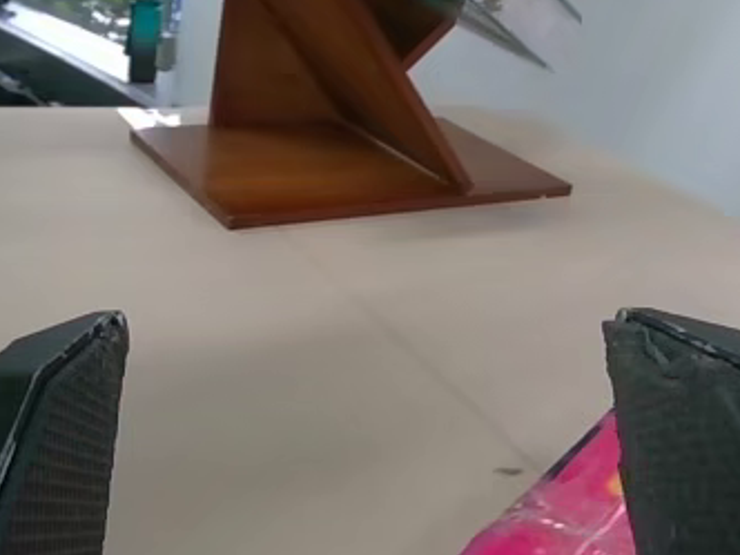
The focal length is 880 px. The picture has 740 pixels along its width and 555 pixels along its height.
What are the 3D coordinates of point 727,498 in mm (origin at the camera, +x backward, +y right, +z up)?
(-76, 29, -18)

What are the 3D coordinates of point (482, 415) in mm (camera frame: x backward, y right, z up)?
(-384, 47, -59)

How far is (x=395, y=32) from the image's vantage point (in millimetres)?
550

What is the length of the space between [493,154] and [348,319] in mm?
308

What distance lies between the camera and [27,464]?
0.067 meters

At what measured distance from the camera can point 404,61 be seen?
55.4cm

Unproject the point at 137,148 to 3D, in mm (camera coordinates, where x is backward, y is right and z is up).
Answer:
(-608, -165, 91)

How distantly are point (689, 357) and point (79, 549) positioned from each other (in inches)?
2.35

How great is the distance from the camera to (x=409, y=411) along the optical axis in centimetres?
37.6

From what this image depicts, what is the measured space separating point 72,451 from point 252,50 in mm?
594

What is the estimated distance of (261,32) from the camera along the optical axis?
633 mm

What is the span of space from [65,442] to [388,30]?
0.503 m

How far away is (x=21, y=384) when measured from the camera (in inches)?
2.92

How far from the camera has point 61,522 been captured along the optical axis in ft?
0.243

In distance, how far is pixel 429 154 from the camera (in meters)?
0.605

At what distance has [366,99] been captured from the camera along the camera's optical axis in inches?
24.00
